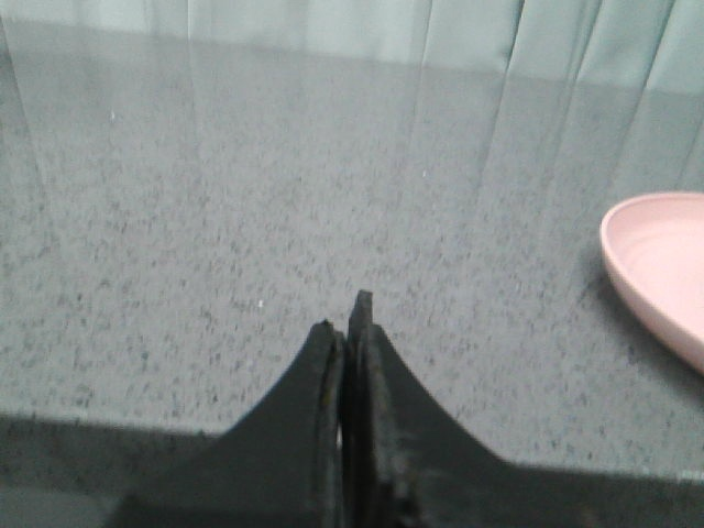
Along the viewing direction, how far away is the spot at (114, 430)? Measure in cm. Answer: 17.9
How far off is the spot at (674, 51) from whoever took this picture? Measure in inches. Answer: 28.5
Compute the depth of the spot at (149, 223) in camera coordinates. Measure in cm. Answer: 29.3
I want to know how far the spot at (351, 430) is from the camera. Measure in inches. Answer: 4.2
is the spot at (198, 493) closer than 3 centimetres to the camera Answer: No
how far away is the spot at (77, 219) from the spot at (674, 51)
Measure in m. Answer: 0.759
